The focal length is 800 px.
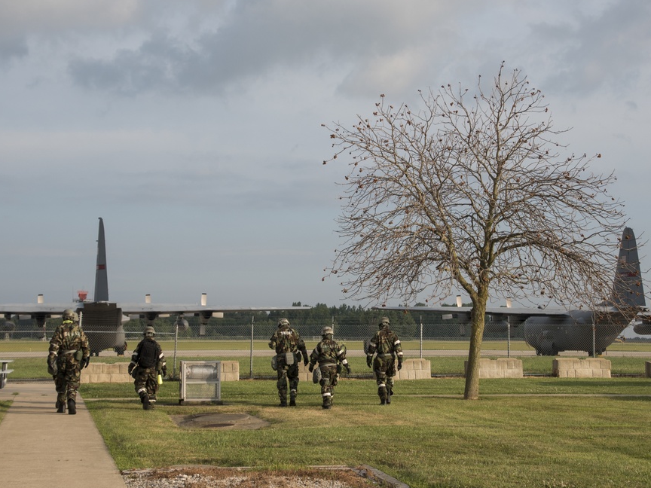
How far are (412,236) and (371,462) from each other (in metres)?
8.54

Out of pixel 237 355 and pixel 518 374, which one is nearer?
pixel 518 374

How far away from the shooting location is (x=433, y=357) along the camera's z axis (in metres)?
42.9

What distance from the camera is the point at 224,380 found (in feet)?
79.8

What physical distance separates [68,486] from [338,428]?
18.9 ft

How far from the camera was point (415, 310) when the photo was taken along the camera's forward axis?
4568 cm

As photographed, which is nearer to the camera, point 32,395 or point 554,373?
point 32,395

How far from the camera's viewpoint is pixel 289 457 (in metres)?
10.0

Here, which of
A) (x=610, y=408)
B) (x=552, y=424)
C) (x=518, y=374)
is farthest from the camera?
(x=518, y=374)

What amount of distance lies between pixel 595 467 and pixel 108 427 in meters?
7.72

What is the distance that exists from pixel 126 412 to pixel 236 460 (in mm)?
6440

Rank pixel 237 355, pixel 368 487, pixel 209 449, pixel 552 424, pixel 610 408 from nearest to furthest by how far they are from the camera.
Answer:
pixel 368 487
pixel 209 449
pixel 552 424
pixel 610 408
pixel 237 355

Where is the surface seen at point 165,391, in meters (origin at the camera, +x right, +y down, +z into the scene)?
(-4.09, 3.78, 20.44)

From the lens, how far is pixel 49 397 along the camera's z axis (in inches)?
734

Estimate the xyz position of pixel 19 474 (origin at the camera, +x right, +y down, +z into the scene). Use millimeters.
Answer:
(-3404, 2559, 8908)

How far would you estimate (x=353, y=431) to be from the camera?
12.6 meters

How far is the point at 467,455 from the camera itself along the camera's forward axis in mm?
10290

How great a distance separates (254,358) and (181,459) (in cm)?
2887

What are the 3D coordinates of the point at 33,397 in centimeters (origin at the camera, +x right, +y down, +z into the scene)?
(-678, 356, 1860)

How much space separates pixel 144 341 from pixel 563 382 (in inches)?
556

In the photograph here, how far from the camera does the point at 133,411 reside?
15.7 metres

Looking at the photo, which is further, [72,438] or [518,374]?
[518,374]

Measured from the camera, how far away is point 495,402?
58.7 ft
